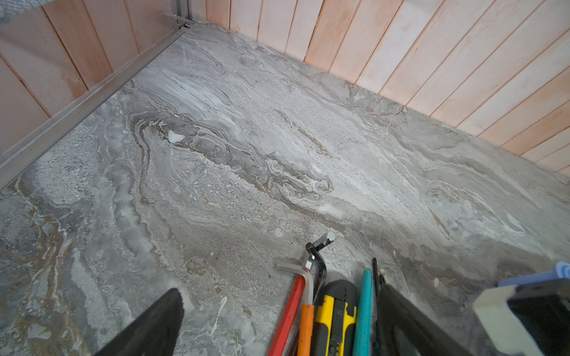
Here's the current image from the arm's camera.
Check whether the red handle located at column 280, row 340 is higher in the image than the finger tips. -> no
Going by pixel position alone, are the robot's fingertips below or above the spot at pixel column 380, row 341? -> above
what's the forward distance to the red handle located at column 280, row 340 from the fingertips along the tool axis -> 0.042 metres
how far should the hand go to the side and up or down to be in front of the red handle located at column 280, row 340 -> right by 0.002 metres / down by 0.114 metres
